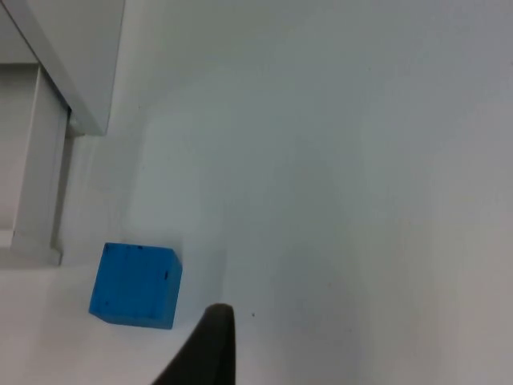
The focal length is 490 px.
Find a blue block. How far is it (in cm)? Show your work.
Pixel: (138, 277)
Edge pixels: (96, 279), (178, 291)
Apparent span = √((178 - 96)² + (291 - 279)²) = 83 px
Real span ≈ 6.2 cm
Distance from the camera = focal length · real span / apparent span = 490 · 6.2 / 83 = 36.6 cm
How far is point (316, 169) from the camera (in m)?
0.43
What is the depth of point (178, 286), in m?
0.39
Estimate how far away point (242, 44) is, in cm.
48.9
